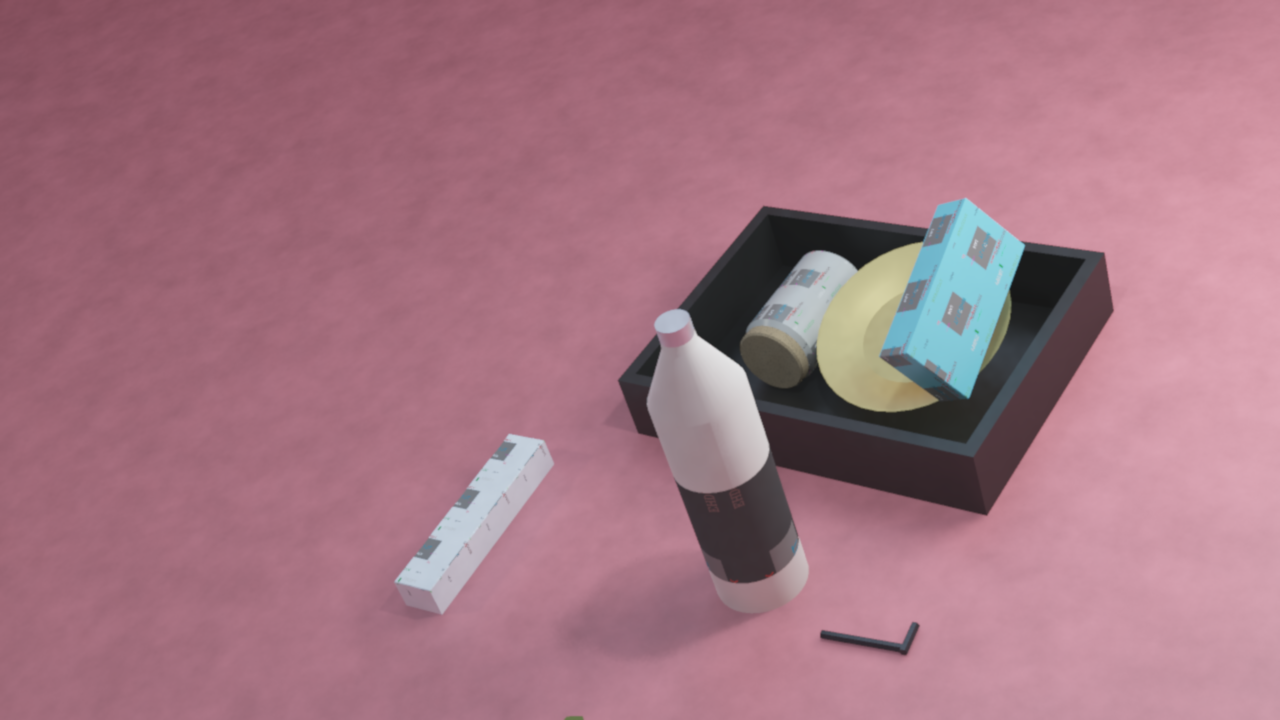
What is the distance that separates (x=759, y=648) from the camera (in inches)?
63.04

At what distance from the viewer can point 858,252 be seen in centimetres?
194.2

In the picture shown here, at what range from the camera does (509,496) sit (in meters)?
1.82

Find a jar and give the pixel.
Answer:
(794,320)

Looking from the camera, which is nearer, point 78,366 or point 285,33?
point 78,366

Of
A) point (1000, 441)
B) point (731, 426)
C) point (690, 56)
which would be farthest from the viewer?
point (690, 56)

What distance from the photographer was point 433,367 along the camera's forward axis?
207.3 cm

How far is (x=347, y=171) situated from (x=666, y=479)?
88.9 cm

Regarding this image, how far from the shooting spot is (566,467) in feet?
6.13

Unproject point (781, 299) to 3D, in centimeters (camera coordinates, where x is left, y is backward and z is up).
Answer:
(-14.5, -184.4, 6.2)

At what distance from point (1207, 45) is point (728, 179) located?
23.10 inches

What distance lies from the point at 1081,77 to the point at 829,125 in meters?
0.31

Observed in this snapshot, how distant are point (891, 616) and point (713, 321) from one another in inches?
18.10

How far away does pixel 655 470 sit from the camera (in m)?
1.82

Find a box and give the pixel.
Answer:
[952, 301]

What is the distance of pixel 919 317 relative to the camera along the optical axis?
1654 mm

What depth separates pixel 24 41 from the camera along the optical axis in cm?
318.9

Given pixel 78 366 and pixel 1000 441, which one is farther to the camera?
pixel 78 366

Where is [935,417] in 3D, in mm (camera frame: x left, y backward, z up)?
(-289, -1762, -56)
